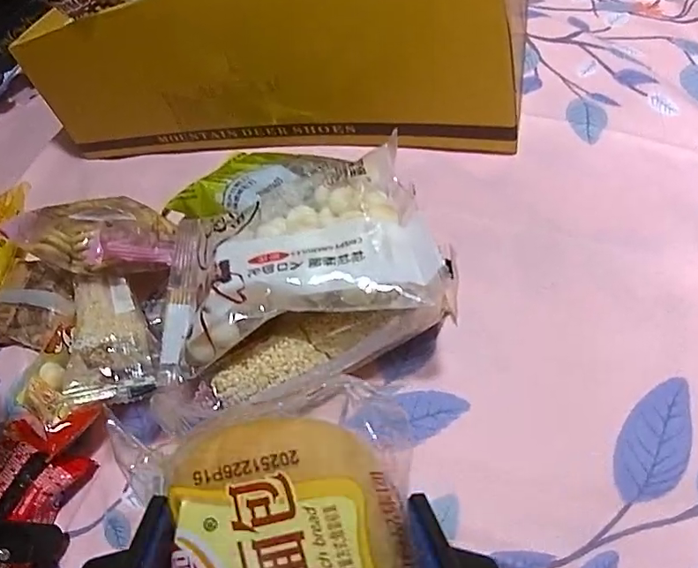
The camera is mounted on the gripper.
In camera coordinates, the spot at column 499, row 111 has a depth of 27 cm.
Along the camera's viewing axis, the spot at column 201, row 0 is 25 cm out.
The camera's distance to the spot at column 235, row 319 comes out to 19 cm.
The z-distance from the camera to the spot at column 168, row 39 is 28 cm.
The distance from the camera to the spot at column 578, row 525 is 17 cm.
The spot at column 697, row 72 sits 31 cm from the camera.
